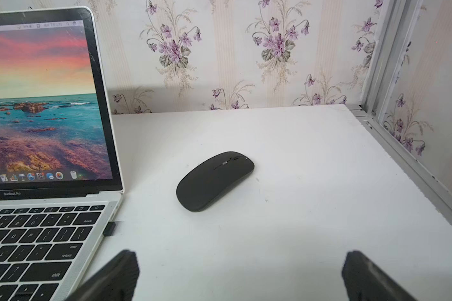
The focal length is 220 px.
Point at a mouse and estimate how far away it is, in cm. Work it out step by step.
Pixel: (213, 178)
Edge pixels: (181, 203), (243, 154)
Size in the image = √((243 − 181)² + (203 − 154)²) = 79 px
Actual size ≈ 10.7 cm
Depth = focal length × actual size ÷ size in the image = 220 × 10.7 ÷ 79 = 29.8 cm
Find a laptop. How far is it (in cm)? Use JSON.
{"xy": [25, 184], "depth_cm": 28.6}
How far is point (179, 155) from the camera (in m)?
0.352
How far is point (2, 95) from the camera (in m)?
0.259
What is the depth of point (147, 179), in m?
0.312
